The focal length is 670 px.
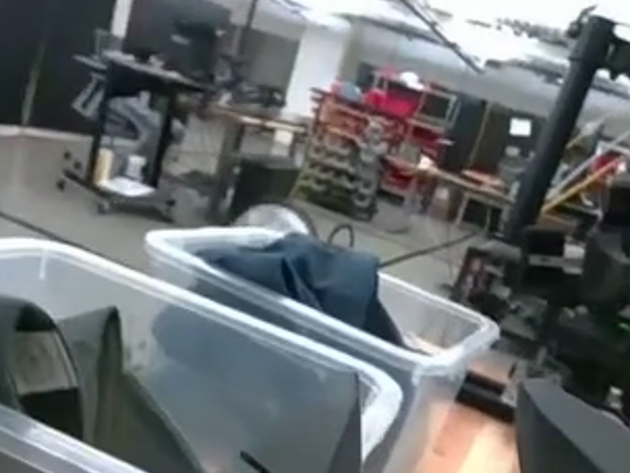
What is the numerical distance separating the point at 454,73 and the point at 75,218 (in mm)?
2393

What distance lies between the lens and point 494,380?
0.678m

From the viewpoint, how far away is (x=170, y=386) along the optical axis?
1.360 ft

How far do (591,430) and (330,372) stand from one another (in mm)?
310

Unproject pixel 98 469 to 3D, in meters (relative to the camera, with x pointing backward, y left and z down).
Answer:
(-0.252, 0.080, 0.087)

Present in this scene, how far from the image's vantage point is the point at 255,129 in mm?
4049

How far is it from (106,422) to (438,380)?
24.0cm

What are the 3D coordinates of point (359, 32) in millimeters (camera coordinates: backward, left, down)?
(-4416, -298, -1306)

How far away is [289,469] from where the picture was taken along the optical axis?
0.071m

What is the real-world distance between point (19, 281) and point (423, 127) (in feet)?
12.843

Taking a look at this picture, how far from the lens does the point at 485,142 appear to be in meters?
4.074

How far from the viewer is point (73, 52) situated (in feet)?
15.109

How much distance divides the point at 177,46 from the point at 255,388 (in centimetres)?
409.3

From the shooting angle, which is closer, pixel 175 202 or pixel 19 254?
pixel 19 254

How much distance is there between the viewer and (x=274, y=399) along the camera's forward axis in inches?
15.59

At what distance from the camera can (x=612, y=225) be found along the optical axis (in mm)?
553

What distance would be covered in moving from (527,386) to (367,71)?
446.6 cm

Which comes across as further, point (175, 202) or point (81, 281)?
point (175, 202)

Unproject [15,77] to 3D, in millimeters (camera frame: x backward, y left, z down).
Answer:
(-4608, 1905, -1007)

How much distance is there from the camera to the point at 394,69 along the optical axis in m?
4.366
